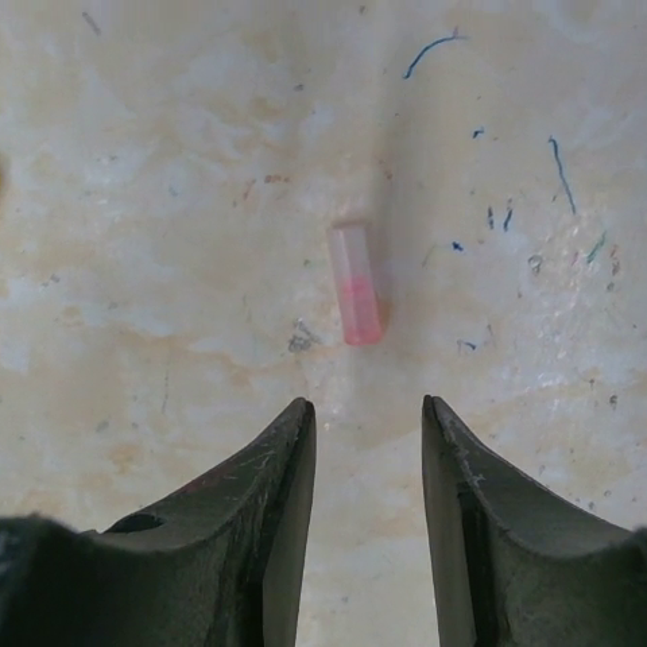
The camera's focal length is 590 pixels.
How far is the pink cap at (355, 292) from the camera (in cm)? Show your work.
Actual size ≈ 4.1 cm
Opposite edges: (345, 223), (364, 344)
Size in pixels = √((364 - 345)² + (344 - 223)²) = 122 px
Distance = focal length · actual size / size in pixels = 590 · 4.1 / 122 = 19.8 cm
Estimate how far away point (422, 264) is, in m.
0.19
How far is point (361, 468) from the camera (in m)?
0.22
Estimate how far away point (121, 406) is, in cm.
21.8
